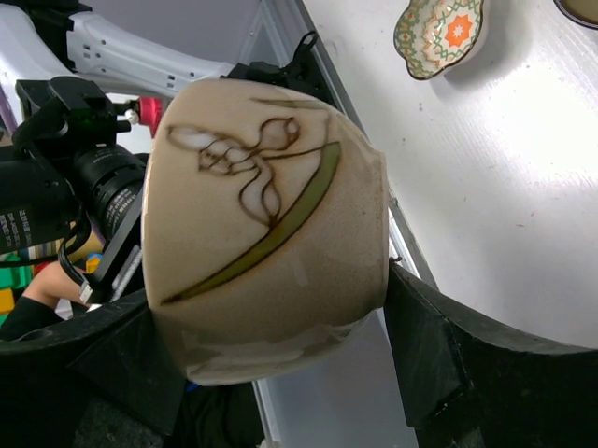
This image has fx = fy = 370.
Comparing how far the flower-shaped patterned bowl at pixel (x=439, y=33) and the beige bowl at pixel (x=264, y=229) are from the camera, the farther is the flower-shaped patterned bowl.
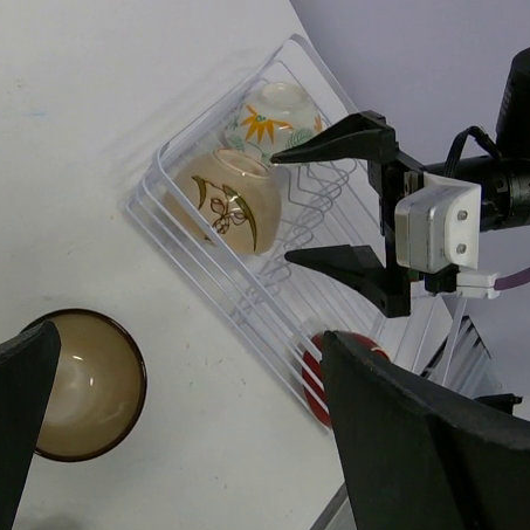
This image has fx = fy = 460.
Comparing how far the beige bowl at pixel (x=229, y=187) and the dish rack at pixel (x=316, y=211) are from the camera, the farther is the dish rack.
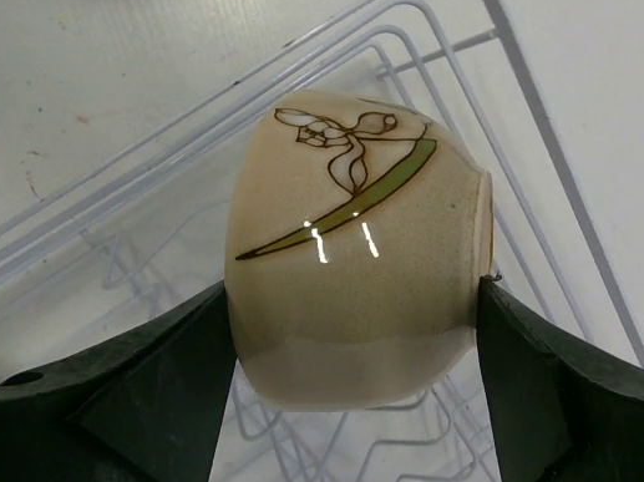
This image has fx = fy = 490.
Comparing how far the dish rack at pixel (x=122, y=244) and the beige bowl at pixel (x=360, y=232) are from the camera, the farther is the dish rack.
